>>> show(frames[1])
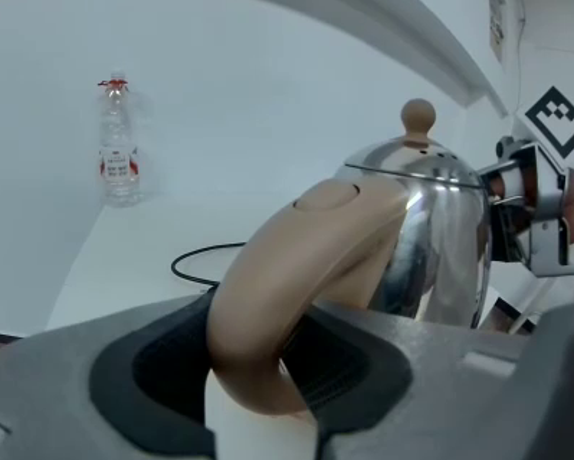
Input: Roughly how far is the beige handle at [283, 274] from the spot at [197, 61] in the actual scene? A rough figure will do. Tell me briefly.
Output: Estimated: 21 in.
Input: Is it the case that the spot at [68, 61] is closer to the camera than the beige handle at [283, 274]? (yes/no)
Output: no
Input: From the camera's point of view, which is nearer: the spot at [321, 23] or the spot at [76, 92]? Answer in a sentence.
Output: The spot at [76, 92] is nearer.
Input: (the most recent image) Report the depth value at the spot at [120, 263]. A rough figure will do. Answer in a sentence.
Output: Its depth is about 11 in.
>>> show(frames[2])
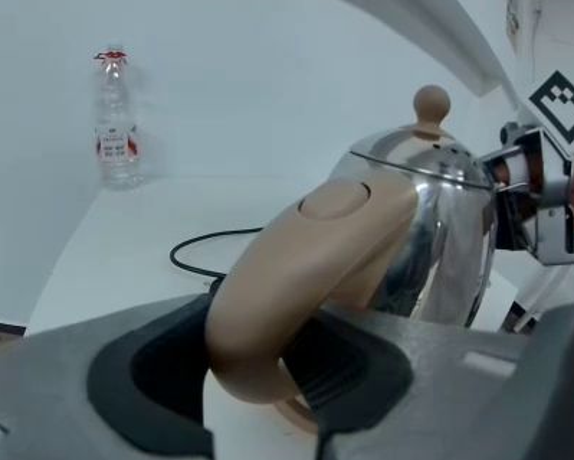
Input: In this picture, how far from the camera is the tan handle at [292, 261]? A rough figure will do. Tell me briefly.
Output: Looks like 3 in.
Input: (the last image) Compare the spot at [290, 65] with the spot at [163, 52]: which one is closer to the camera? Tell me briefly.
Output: The spot at [163, 52], it seems.
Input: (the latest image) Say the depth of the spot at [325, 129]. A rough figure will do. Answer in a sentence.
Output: That's 25 in.
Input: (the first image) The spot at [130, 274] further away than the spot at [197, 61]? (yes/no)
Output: no
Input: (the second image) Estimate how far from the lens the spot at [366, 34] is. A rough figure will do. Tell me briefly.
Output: Approximately 20 in.
